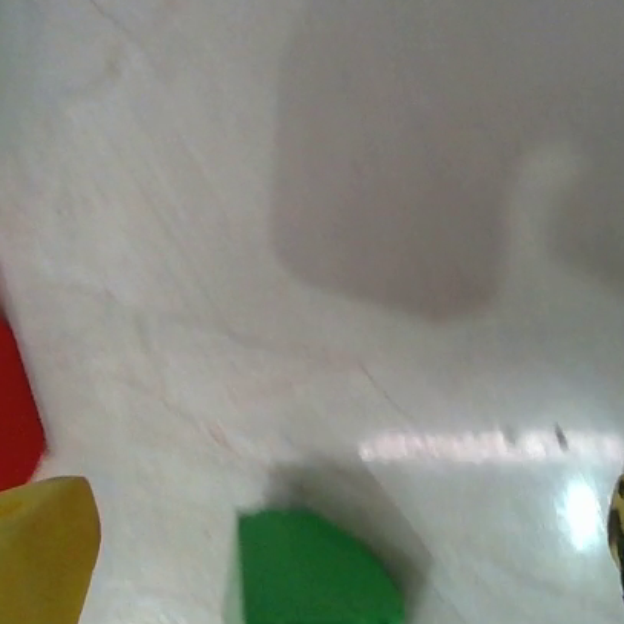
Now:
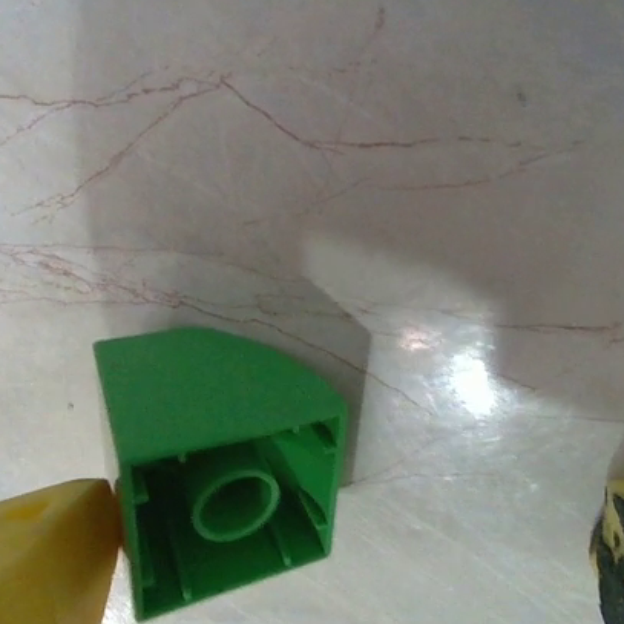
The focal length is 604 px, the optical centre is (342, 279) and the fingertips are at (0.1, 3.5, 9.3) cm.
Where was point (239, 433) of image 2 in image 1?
[325, 623]
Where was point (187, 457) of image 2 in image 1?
out of view
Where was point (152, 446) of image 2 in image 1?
[269, 620]
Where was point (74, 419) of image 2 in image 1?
[207, 542]
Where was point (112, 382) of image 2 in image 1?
[247, 557]
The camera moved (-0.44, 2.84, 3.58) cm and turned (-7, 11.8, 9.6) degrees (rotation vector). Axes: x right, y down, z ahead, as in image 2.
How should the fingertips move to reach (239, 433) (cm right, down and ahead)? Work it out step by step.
Same point in image 1: (325, 623)
Lens distortion: small
With the camera's turn undone = (325, 623) rotated by (7, -11.8, -9.6) degrees = (253, 544)
Parallax in y = 544 - 433 = 111 px
Pixels from centre = 544 - 279 = 265 px
Depth = (focal length * move down - pixels from centre * move ahead) / parallax = (604 * 2.84 - 265 * 3.58) / 111 = (1715.36 - 948.7) / 111 = 766.66 / 111 = 6.9 cm
Right of the camera = (x - centre x) * depth / focal length = (239 - 342) * 6.9 / 604 = -1.2 cm
Down from the camera = (y - centre y) * depth / focal length = (433 - 279) * 6.9 / 604 = 1.8 cm
Offset = (right, down, depth) - fingertips = (-1.2, 1.8, 6.9) - (0.1, 3.5, 9.3) = (-1.3, -1.7, -2.4) cm
Between the fingers? no
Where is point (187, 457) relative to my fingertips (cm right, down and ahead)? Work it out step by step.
Same point in image 1: out of view, so can't triangulate
Estimated depth ≈ 8.3 cm
Right of the camera = (x - centre x) * depth / focal length = (187 - 342) * 8.3 / 604 = -2.1 cm
Down from the camera = (y - centre y) * depth / focal length = (457 - 279) * 8.3 / 604 = 2.4 cm
Offset = (right, down, depth) - fingertips = (-2.1, 2.4, 8.3) - (0.1, 3.5, 9.3) = (-2.2, -1.1, -1.0) cm
Between the fingers? maybe
